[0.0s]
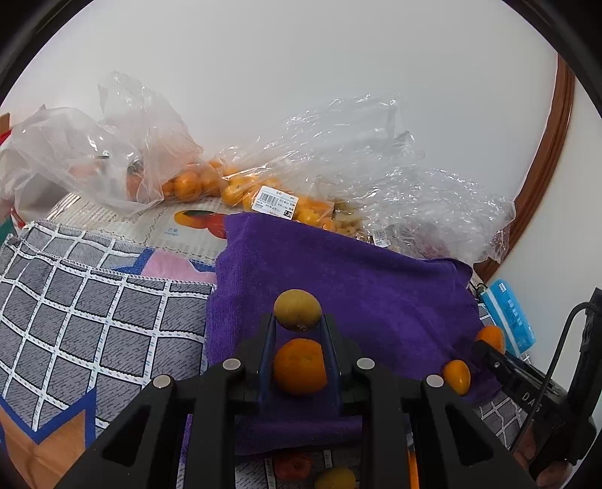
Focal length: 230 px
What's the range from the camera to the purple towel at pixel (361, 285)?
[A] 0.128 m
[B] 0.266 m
B
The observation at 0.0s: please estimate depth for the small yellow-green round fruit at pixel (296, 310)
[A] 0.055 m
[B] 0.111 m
B
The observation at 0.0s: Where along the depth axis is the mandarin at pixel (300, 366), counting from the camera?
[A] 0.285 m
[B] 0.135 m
B
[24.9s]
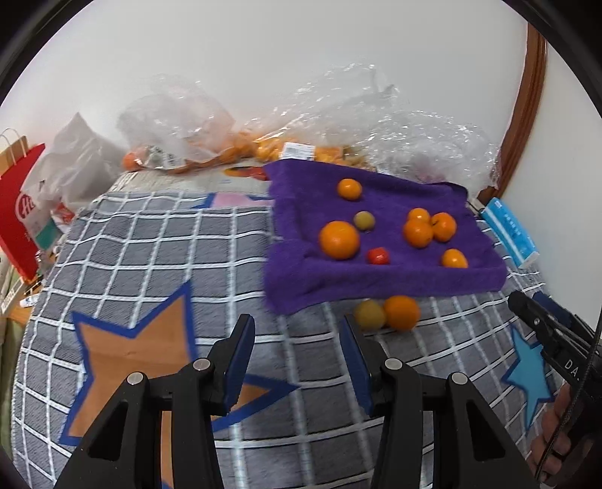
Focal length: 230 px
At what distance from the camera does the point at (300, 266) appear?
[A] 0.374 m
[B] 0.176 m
B
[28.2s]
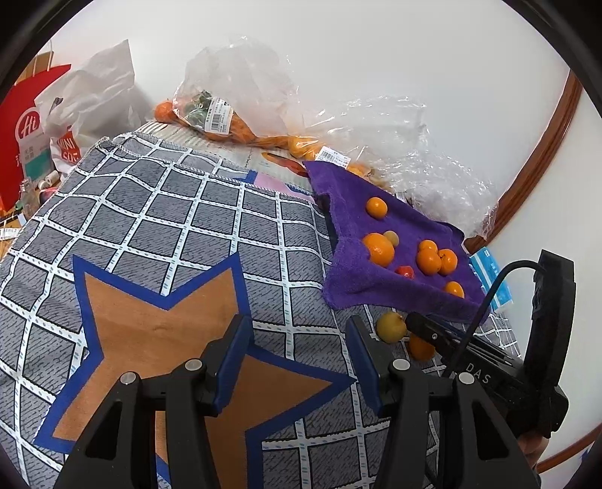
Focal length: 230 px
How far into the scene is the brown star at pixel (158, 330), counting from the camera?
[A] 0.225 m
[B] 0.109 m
B
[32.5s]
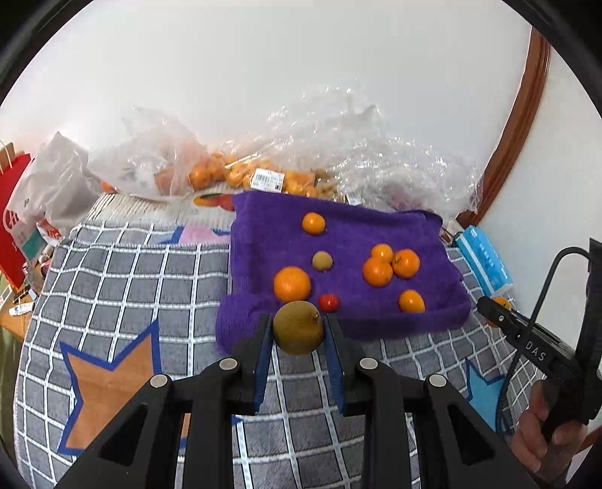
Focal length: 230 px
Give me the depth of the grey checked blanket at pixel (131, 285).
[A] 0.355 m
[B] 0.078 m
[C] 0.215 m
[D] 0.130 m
C
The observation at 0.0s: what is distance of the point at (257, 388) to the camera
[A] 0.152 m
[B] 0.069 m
B
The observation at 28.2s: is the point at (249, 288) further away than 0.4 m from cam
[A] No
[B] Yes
A
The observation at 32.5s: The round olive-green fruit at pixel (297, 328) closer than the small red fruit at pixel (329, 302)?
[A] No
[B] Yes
B
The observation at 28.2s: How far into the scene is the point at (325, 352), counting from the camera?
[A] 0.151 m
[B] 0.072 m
A
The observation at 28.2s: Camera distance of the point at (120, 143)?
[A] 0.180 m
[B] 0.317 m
A
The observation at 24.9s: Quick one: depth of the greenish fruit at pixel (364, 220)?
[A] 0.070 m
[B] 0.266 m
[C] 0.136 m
B
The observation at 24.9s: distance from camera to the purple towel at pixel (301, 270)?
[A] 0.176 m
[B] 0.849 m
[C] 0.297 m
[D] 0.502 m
A
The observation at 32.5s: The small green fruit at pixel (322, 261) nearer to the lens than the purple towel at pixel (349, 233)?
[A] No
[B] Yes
B
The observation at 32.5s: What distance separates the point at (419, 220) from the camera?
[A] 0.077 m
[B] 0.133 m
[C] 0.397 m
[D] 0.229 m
C
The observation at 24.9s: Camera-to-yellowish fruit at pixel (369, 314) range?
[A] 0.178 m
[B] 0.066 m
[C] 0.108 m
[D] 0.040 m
A
